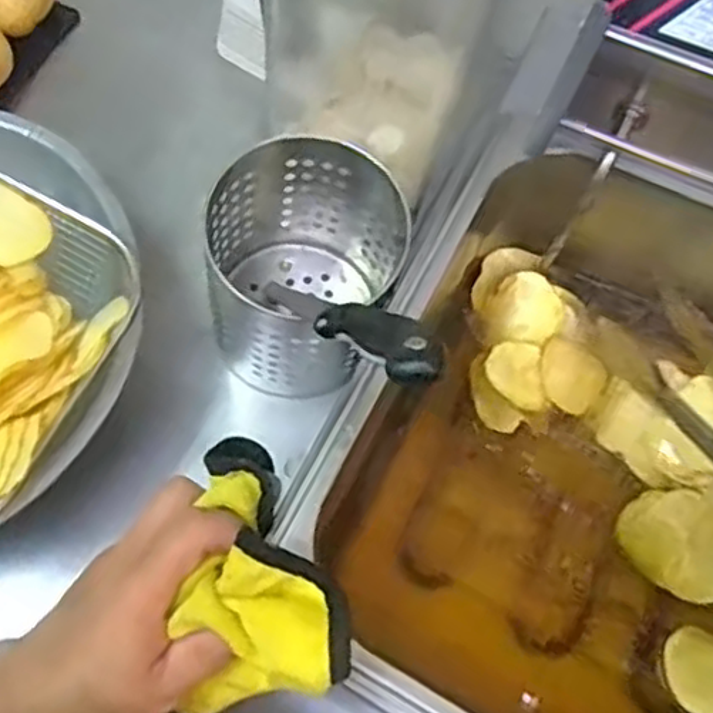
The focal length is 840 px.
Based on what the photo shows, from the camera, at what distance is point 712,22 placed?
16.54 inches

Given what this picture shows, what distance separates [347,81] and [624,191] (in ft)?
0.674

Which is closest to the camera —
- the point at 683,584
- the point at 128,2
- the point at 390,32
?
the point at 683,584

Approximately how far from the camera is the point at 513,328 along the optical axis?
1.821ft

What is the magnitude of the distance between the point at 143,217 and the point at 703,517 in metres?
0.401

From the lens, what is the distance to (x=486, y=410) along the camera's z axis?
529 millimetres

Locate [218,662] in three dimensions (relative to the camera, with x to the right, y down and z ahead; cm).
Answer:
(-6.1, 13.0, 37.1)

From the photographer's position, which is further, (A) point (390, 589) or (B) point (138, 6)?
(B) point (138, 6)

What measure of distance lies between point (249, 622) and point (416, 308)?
0.182 m

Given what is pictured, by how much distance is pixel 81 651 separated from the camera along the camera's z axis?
353mm

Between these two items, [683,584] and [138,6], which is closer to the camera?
[683,584]

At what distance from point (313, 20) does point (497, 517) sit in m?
0.377

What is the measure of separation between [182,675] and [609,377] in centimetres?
31.2

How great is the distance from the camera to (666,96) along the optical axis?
1.736 feet

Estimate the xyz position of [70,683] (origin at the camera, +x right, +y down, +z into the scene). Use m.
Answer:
(-0.120, 0.136, 0.351)

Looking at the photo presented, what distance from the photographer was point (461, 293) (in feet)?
1.835

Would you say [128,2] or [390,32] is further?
[128,2]

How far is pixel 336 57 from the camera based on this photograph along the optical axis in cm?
61.7

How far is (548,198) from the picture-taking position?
1.868 ft

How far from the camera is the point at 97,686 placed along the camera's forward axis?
354 millimetres

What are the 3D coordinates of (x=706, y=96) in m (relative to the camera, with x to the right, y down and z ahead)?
(0.204, -0.156, 0.524)

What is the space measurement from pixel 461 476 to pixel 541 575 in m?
0.070

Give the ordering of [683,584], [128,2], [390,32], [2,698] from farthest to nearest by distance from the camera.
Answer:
[128,2]
[390,32]
[683,584]
[2,698]
